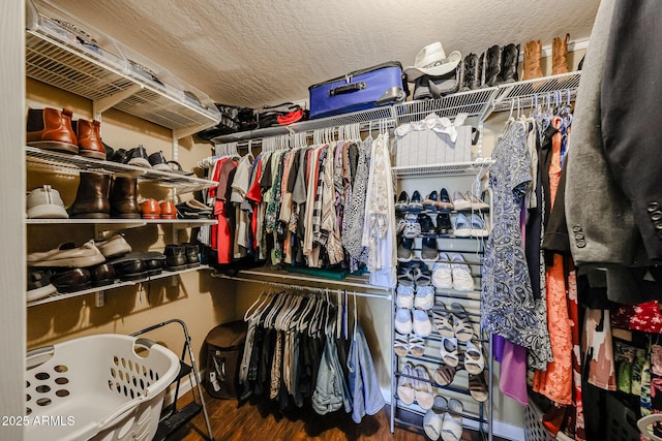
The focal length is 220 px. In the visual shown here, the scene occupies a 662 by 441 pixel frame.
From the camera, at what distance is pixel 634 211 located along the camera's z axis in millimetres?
363

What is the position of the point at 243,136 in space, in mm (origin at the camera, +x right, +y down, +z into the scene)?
(-698, -669, 1785)

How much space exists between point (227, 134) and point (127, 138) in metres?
0.60

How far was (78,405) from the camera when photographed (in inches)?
40.8

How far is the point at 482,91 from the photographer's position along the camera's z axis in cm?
113

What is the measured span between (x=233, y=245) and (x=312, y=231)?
0.67 meters

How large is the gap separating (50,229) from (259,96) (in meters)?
1.53

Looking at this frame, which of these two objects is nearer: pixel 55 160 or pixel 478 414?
pixel 55 160

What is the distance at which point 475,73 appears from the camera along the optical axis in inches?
45.9

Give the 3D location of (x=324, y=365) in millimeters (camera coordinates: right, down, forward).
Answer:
(-41, 873, 1347)

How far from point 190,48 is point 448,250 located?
202cm

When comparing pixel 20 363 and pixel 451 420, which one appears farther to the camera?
pixel 451 420

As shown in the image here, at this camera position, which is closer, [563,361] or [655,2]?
[655,2]

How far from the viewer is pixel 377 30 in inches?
47.6

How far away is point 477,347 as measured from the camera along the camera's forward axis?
3.98ft

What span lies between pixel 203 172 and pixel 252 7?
1.24 meters

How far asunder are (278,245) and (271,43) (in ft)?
3.91

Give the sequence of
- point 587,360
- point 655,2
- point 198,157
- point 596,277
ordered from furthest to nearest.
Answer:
1. point 198,157
2. point 587,360
3. point 596,277
4. point 655,2

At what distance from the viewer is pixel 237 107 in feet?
5.79

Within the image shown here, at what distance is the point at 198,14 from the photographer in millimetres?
1108

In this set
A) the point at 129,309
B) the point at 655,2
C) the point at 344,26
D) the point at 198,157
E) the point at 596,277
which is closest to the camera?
the point at 655,2

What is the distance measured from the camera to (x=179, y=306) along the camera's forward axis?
5.47 feet

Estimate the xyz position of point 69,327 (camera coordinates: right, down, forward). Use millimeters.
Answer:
(-1352, 557, 1156)
